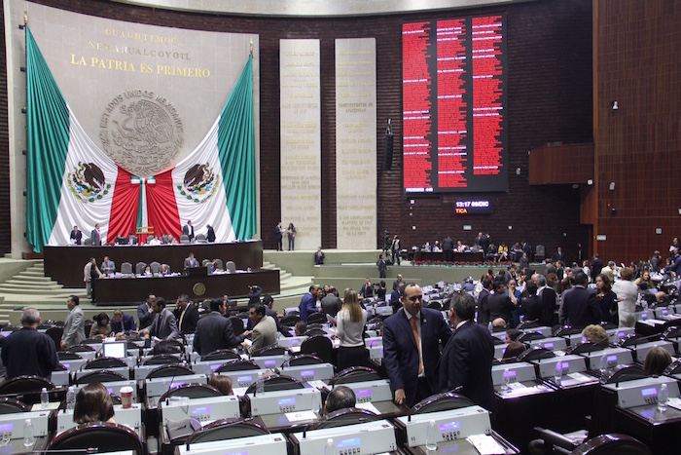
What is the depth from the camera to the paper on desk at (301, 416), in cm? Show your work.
Edge pixels: (286, 417), (317, 415)
Actual span parallel to the image plane ≈ 21.8 cm
Span in the image = √((317 − 286)² + (417 − 415)²) = 31 px
Focal length ≈ 600 px
Depth = focal length × actual span ÷ span in the image = 600 × 21.8 ÷ 31 = 421.9 cm
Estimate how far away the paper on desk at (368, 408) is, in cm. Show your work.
Edge pixels: (355, 405), (381, 413)
Actual span parallel to the image plane ≈ 19.7 cm
Span in the image = √((381 − 355)² + (413 − 405)²) = 27 px
Depth = focal length × actual span ÷ span in the image = 600 × 19.7 ÷ 27 = 437.8 cm
